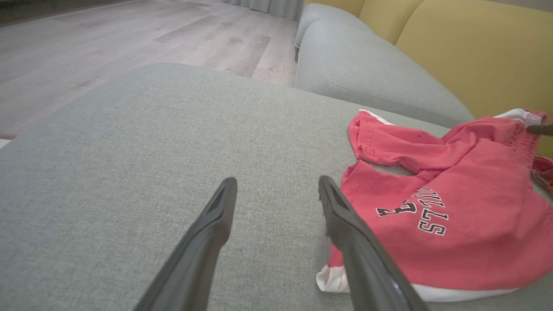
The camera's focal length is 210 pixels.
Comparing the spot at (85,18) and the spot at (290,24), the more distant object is the spot at (290,24).
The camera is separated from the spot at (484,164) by 9 inches.
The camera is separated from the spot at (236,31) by 80 inches.
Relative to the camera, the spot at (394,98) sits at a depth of 24 inches.
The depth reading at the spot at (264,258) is 6 inches.
